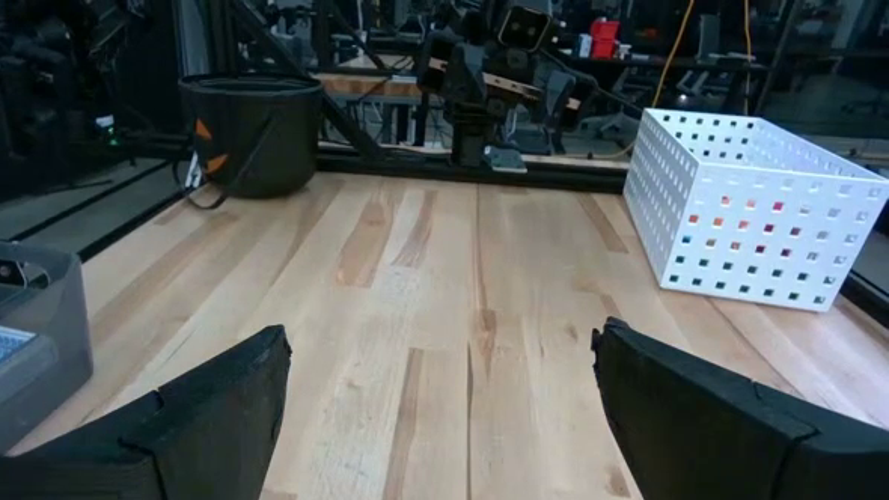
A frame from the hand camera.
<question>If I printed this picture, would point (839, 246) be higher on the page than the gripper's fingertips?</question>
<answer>yes</answer>
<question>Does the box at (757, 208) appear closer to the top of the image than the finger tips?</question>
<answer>yes</answer>
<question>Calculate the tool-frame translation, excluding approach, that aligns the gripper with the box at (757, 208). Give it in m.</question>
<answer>right: 0.286 m, down: 0.041 m</answer>
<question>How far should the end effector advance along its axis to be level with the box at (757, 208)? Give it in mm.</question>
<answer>307 mm</answer>
